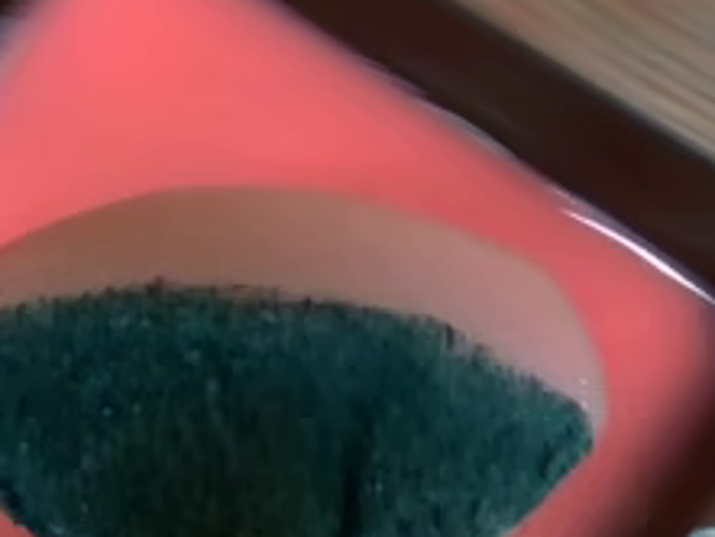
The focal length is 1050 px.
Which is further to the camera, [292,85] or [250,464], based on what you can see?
[292,85]

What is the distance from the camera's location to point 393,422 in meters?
0.079

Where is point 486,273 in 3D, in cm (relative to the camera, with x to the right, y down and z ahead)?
(2.7, 0.1, 23.2)

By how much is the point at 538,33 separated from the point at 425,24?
4.4cm

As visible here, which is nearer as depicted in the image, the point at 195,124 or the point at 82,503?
the point at 82,503

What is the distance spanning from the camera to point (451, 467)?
8.2cm

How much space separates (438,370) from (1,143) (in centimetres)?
18.0

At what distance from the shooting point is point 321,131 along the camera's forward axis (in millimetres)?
237

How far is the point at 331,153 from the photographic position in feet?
0.775

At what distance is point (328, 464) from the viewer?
0.255ft

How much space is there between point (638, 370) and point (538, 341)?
0.022 meters

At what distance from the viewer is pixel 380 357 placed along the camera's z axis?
7.9cm

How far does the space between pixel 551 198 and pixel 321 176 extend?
5.0 cm

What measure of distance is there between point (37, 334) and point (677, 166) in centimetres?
15.4

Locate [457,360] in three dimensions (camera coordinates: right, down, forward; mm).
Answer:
(7, 7, 82)

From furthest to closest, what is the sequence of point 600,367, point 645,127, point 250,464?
point 600,367 → point 645,127 → point 250,464

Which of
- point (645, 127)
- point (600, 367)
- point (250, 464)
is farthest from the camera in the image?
point (600, 367)

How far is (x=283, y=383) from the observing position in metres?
0.077

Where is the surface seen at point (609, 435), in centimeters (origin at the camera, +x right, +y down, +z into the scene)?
(5.2, 3.5, 22.7)

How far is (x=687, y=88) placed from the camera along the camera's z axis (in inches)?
9.75

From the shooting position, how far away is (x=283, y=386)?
77 mm

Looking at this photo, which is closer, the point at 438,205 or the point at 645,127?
the point at 645,127
